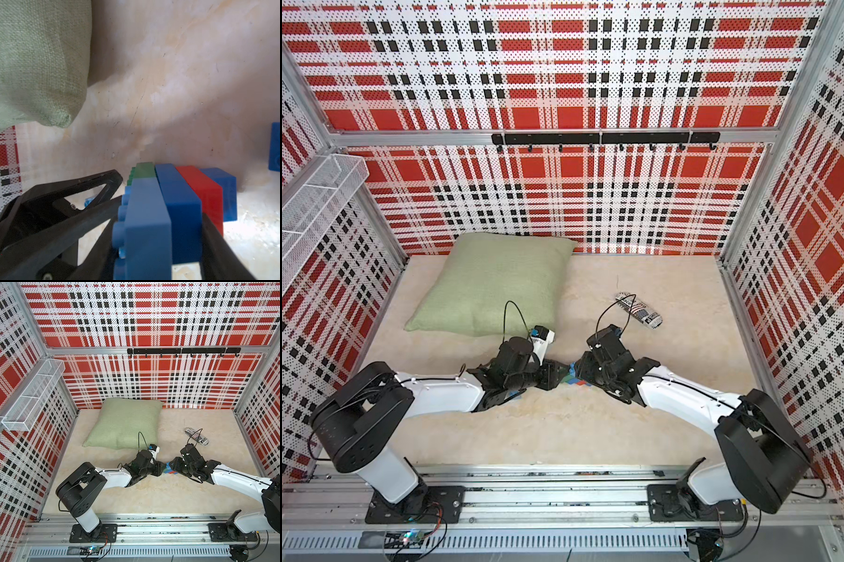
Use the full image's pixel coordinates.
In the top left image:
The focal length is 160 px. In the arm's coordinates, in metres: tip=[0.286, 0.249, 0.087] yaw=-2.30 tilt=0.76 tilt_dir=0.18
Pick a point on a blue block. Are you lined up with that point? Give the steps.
Blue block: at (180, 201)
Where the gripper would land if it went straight down: (206, 190)
Gap right in the image ≈ 0.015 m (as if seen from straight overhead; perspective puts the point's pixel left of the landing spot)
Gap up in the image ≈ 0.020 m (as if seen from straight overhead; perspective puts the point's pixel below the landing spot)
Image right, in the arm's axes = (cos(yaw), sin(yaw)) = (cos(-2.30), sin(-2.30)) = (-0.666, -0.746)
Image up, in the arm's axes = (-sin(yaw), cos(yaw)) = (0.746, -0.666)
Move = gap right × image right + gap up × image up = 0.015 × (-0.666, -0.746) + 0.020 × (0.746, -0.666) = (0.005, -0.025) m
Goal = tip + move = (0.286, 0.249) + (0.005, -0.025) = (0.291, 0.224) m
Distance to move = √(0.005² + (-0.025)²) = 0.025 m
Lined up (within 0.02 m)? 0.025 ≥ 0.02, so no
